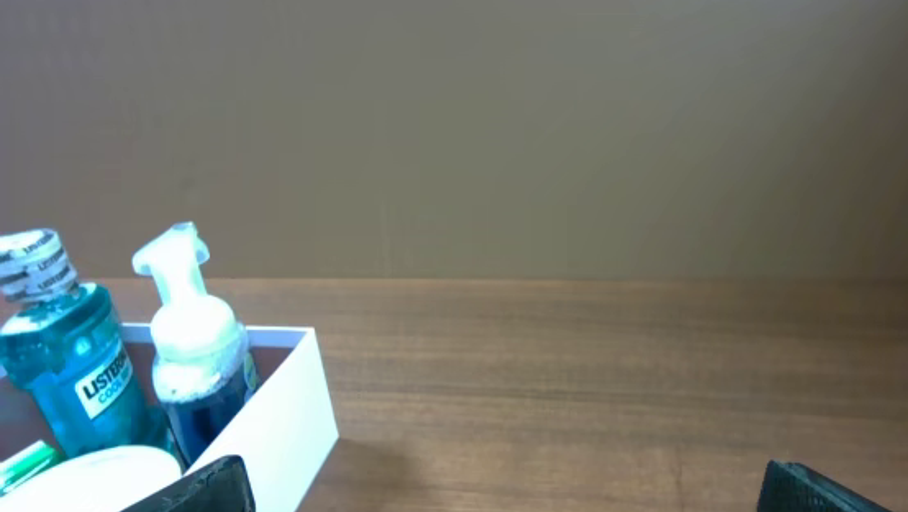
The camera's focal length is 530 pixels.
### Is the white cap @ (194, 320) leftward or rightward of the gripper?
From what I can see, left.

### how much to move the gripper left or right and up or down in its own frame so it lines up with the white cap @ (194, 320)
Move 18.2 centimeters left and 6.7 centimeters down.

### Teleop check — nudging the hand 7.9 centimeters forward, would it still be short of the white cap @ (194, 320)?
yes

